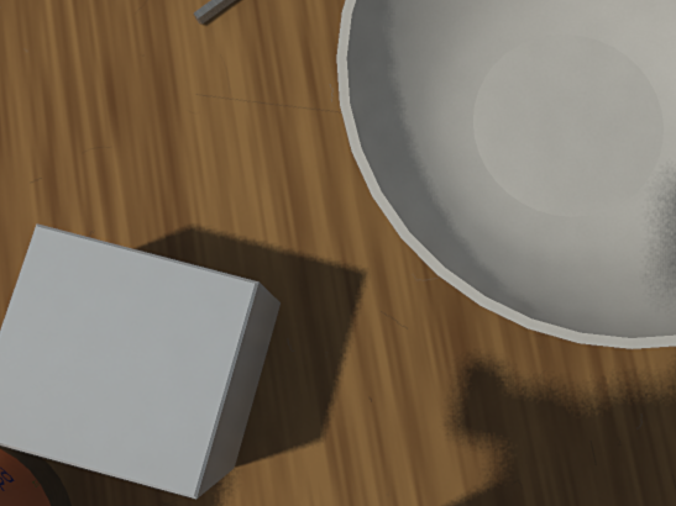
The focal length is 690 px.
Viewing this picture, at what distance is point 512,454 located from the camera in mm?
238

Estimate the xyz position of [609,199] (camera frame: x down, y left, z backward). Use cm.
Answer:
(-2.0, -9.9, -24.9)

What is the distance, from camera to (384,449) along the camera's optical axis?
0.239 meters

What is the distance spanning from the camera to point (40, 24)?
0.883ft

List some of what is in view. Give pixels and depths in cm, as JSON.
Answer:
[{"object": "box", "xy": [126, 363], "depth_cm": 18.7}, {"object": "bowl", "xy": [619, 140], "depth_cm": 25.3}]

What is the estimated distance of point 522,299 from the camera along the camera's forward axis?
210 mm

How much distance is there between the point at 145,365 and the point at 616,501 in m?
0.166

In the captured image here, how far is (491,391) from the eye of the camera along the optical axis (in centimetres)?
24.2

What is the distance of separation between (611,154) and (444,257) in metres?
0.089

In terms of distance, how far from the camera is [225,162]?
0.258 m

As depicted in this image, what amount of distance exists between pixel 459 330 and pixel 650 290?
0.213 ft

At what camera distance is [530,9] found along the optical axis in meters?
0.260

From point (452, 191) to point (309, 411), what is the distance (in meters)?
0.093

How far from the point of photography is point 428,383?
9.56 inches

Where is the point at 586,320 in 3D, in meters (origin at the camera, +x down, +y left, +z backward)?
(0.020, -0.075, -0.205)
